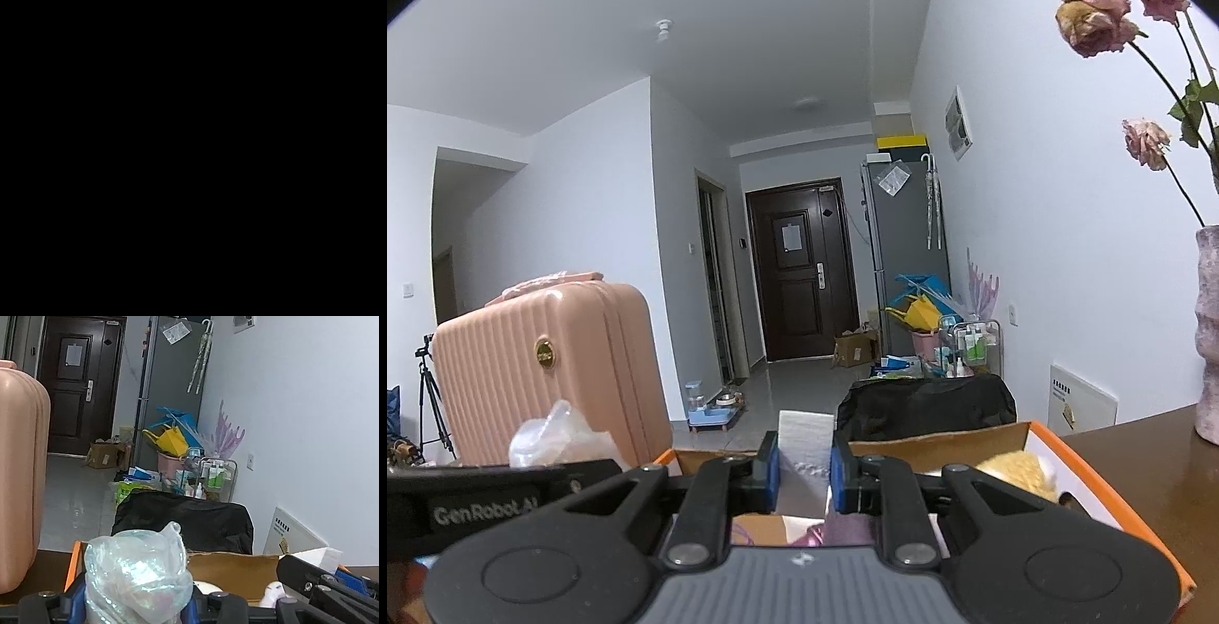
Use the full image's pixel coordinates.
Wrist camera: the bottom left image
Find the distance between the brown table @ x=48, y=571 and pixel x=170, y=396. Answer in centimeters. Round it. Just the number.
260

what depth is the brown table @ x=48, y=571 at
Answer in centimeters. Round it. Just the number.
35

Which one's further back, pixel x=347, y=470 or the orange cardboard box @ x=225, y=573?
pixel x=347, y=470

